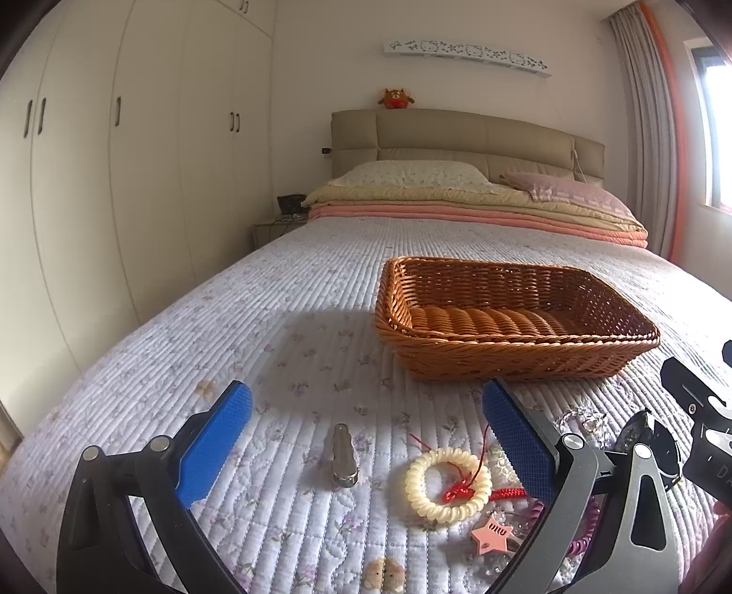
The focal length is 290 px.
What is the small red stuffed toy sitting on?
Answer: The red toy is sitting on top of the headboard.
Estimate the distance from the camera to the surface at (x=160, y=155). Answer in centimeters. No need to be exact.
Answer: Approx. 88 cm.
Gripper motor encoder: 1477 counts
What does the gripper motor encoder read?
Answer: 1477 counts
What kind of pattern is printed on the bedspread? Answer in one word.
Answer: Floral
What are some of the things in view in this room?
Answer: Bed, pillows, basket, wardrobe, curtain, coil bands
